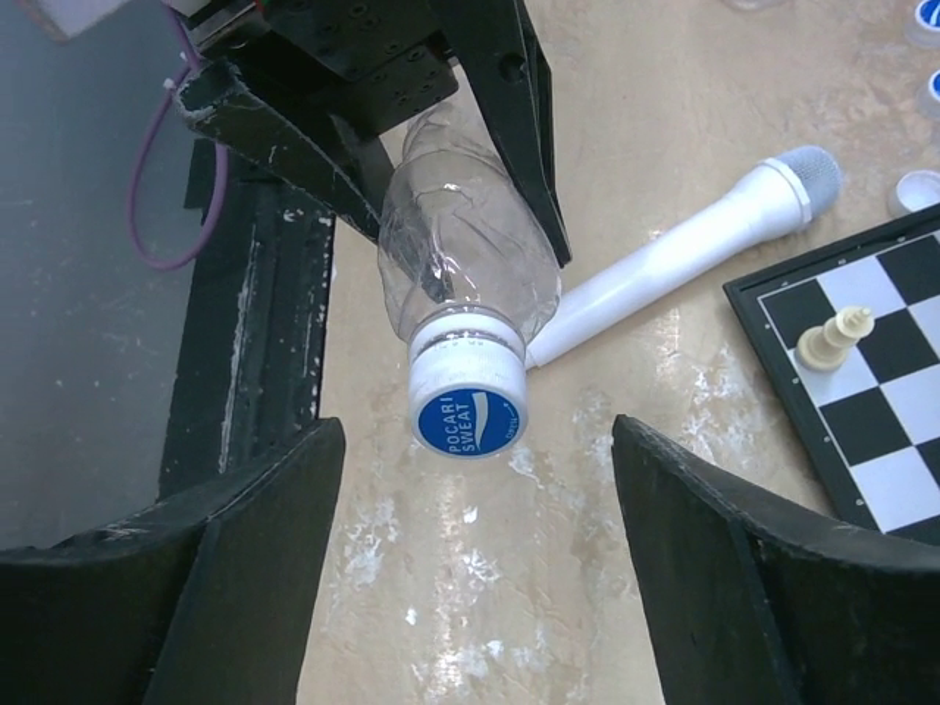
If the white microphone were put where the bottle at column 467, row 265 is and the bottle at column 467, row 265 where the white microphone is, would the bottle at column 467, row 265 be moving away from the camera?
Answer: yes
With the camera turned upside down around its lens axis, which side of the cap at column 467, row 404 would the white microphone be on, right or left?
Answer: left
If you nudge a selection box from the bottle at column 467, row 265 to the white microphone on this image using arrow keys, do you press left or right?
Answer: right
